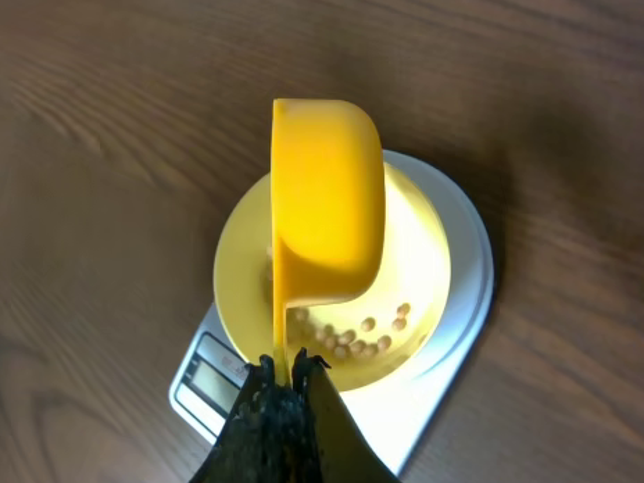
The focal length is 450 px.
Input: Between the spot at (78, 43) and the spot at (311, 56), how far is it, in centimetres?
Output: 28.1
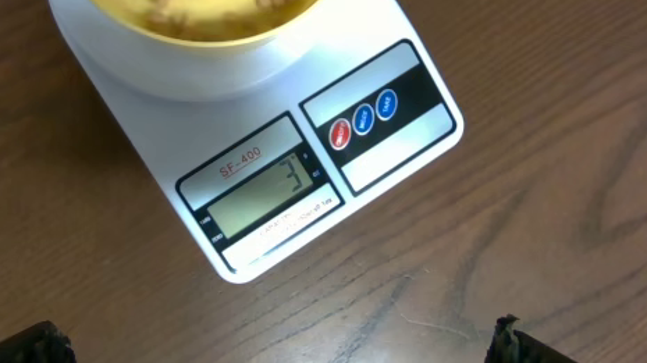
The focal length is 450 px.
Input: Between the spot at (256, 205) and the spot at (342, 123), how far is it, in centimetres?
Output: 6.0
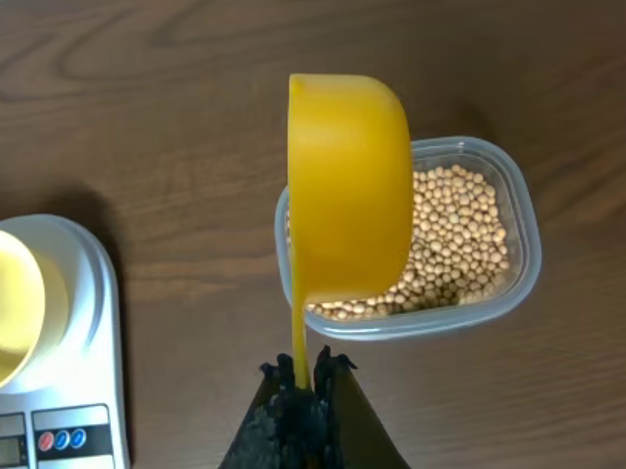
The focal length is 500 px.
Input: Between the spot at (143, 383) and the spot at (85, 276), how far is it, in centimetres?
Output: 9.8
